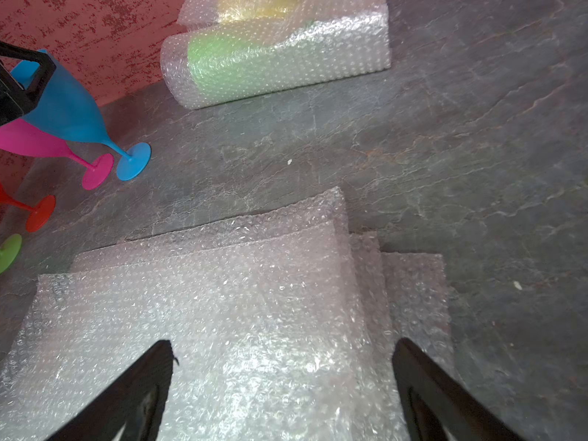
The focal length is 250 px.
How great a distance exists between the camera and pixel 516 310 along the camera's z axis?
0.189 meters

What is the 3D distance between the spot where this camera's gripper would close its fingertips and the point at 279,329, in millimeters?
113

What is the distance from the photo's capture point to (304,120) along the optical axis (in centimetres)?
32.8

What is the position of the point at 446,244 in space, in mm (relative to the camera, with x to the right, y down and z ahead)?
(129, 19, 220)

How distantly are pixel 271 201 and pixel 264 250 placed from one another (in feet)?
0.240

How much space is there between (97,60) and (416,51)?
60.8cm

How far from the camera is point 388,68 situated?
317mm

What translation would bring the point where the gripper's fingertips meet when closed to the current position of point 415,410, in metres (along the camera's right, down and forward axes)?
(0.046, 0.010, -0.010)

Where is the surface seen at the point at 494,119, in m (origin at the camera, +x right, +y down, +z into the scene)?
(0.192, -0.091, 0.250)

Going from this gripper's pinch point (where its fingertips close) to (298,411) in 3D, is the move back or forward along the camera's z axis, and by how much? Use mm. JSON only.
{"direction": "forward", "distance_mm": 81}

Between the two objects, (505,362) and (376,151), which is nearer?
(505,362)

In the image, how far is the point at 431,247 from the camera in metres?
0.223

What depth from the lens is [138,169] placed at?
0.403 meters

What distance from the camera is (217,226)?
0.896 feet

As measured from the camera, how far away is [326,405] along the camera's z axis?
0.173 m

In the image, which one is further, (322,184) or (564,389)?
(322,184)

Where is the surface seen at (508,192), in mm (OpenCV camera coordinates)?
(181, -22, 221)

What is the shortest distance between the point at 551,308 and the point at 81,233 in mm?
568

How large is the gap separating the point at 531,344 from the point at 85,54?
0.780m

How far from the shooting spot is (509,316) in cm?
18.9

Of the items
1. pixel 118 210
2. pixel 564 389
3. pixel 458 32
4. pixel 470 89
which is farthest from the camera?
pixel 118 210

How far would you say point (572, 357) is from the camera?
0.172 m

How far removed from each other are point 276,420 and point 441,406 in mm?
148

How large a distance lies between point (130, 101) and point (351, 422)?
64.0cm

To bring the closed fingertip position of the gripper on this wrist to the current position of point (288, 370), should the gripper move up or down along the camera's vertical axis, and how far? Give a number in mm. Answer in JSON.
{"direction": "down", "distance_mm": 57}

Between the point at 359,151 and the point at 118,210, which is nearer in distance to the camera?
the point at 359,151

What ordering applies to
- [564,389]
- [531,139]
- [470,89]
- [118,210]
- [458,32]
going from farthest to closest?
1. [118,210]
2. [458,32]
3. [470,89]
4. [531,139]
5. [564,389]
